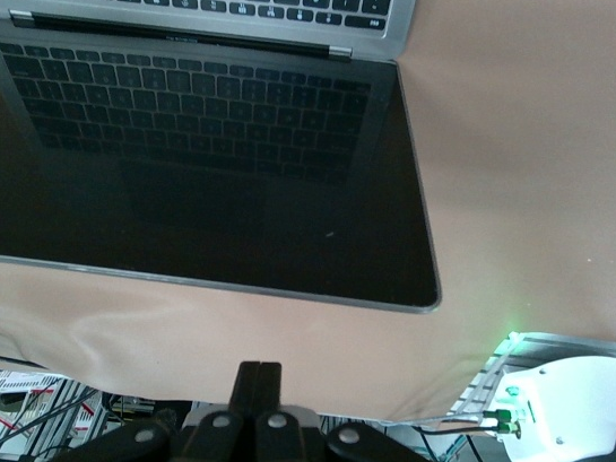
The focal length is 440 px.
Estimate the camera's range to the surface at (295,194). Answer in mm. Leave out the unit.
194

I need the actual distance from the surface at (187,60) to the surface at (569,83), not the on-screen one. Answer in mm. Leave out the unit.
265

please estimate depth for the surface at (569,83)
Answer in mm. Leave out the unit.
313

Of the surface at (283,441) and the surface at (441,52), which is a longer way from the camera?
surface at (441,52)

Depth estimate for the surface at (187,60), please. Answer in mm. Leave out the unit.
274

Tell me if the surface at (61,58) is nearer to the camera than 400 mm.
yes

